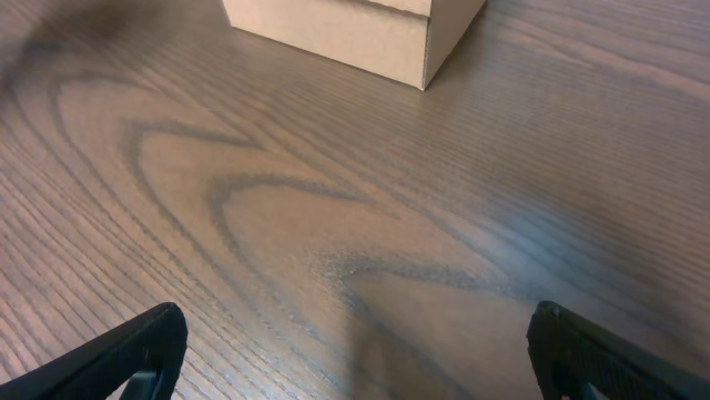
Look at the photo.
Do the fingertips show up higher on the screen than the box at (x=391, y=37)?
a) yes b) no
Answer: b)
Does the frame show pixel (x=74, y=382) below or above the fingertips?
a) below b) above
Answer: a)
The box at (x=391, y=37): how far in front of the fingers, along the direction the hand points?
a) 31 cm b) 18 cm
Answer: b)
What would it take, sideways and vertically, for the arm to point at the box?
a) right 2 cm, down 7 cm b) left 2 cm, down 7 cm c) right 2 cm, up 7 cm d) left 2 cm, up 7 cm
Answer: c)
